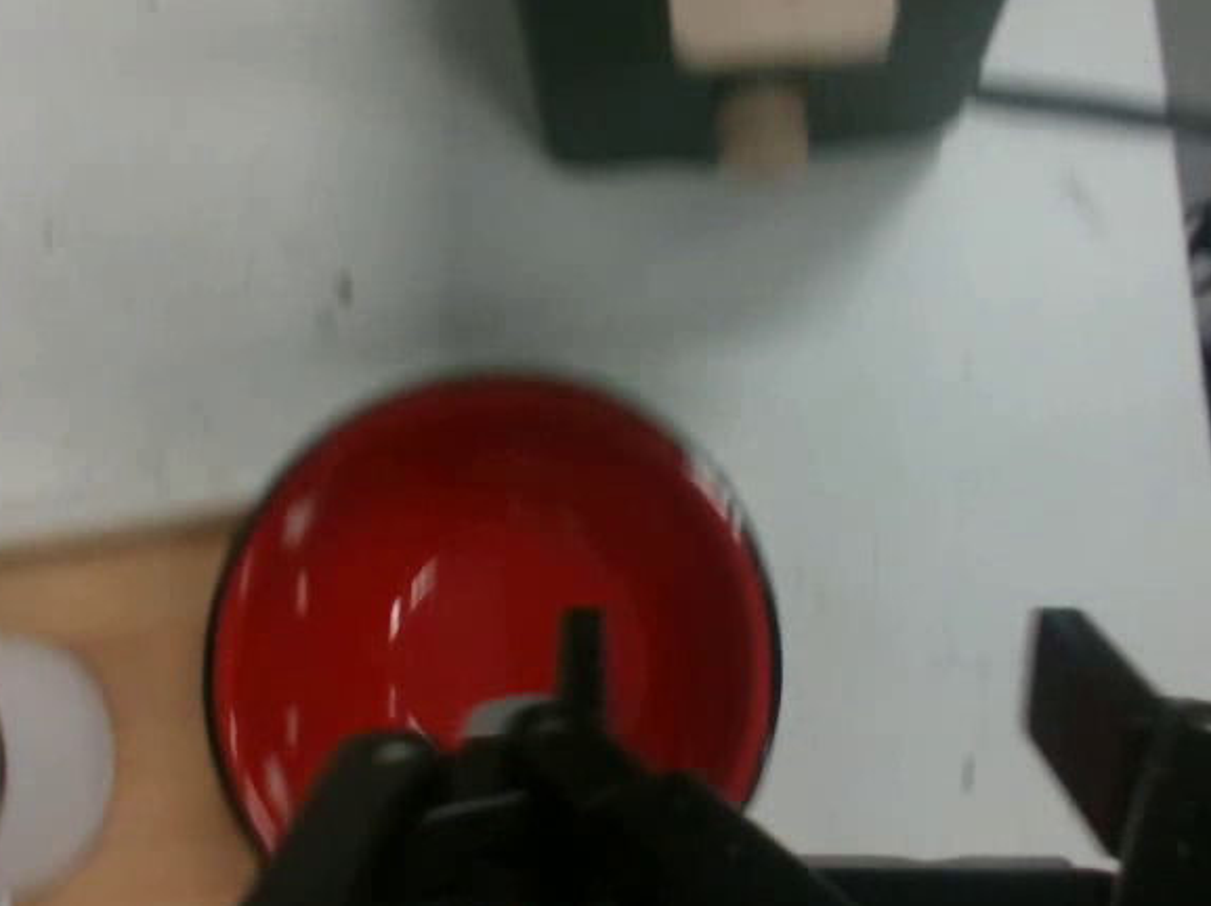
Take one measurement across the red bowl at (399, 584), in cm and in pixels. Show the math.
True size ≈ 15.6 cm
Edge pixels: (208, 629), (762, 575)
Apparent size = √((762 − 208)² + (629 − 575)²) = 557 px
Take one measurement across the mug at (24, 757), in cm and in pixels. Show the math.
True size ≈ 7.2 cm
Edge pixels: (24, 638), (24, 892)
Apparent size = 892 − 638 = 254 px
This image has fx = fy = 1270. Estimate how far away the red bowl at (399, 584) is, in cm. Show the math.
Distance = focal length × true size / apparent size = 1270 × 15.6 / 557 = 35.6 cm
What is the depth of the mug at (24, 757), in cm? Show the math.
Distance = focal length × true size / apparent size = 1270 × 7.2 / 254 = 36.0 cm
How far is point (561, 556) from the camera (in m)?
0.39
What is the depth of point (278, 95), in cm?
44.1
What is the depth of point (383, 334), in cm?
42.3
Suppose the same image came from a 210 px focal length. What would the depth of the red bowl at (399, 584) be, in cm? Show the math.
Distance = focal length × true size / apparent size = 210 × 15.6 / 557 = 5.9 cm
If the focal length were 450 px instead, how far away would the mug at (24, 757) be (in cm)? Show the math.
Distance = focal length × true size / apparent size = 450 × 7.2 / 254 = 12.8 cm
